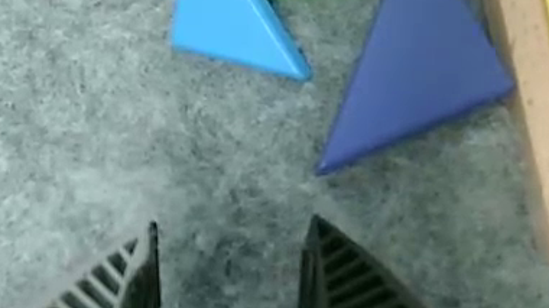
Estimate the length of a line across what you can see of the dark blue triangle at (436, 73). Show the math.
True size ≈ 3.3 cm
Opposite edges: (365, 46), (502, 99)
Size in pixels = √((502 − 365)² + (99 − 46)²) = 147 px
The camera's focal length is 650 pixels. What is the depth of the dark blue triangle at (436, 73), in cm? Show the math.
Distance from the camera = focal length × true size / size in pixels = 650 × 3.3 / 147 = 14.6 cm
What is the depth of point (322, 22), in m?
0.160
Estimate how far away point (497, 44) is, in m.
0.154
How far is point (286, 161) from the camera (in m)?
0.153
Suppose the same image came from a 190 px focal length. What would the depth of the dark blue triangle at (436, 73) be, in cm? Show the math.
Distance from the camera = focal length × true size / size in pixels = 190 × 3.3 / 147 = 4.3 cm
